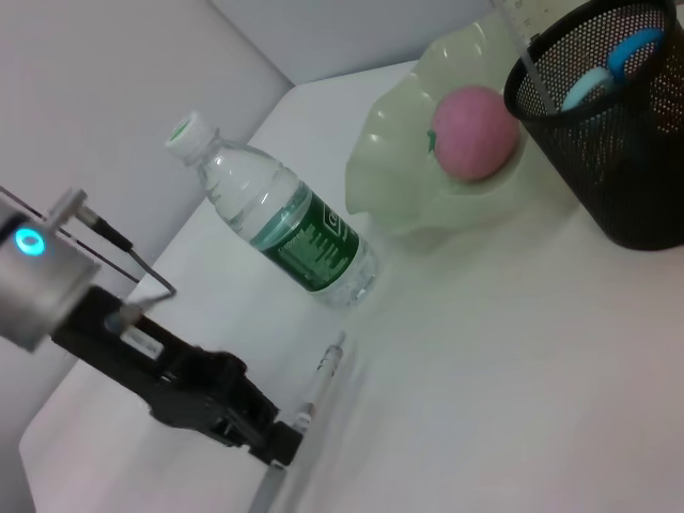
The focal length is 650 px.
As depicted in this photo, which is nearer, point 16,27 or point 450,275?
point 450,275

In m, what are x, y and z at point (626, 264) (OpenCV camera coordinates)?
(0.146, 0.003, 0.342)

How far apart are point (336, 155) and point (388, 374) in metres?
0.326

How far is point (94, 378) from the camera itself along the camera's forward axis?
748 millimetres

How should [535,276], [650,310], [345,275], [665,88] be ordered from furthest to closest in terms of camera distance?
[345,275] > [535,276] > [650,310] > [665,88]

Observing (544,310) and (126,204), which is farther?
(126,204)

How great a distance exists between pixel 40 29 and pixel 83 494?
1.710 feet

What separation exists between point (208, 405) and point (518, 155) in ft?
0.870

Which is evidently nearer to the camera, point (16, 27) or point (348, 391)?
point (348, 391)

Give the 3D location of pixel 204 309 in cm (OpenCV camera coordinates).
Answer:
(-14.7, 5.2, 66.3)

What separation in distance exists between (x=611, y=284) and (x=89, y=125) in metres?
0.674

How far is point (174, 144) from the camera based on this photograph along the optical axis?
16.47 inches

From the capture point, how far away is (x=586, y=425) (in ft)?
0.986

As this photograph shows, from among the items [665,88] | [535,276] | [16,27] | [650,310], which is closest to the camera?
[665,88]

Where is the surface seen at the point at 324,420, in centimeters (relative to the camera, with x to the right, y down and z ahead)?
(-1.6, 10.7, 42.8)

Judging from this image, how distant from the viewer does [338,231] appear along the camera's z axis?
46.6 centimetres

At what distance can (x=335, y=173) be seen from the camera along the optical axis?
0.654 m

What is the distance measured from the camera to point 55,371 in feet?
2.702

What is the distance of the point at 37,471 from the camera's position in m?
0.693

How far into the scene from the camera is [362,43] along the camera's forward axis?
0.741m

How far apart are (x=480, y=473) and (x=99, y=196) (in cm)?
66.0

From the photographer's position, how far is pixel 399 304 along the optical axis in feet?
1.481

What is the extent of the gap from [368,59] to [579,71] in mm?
458
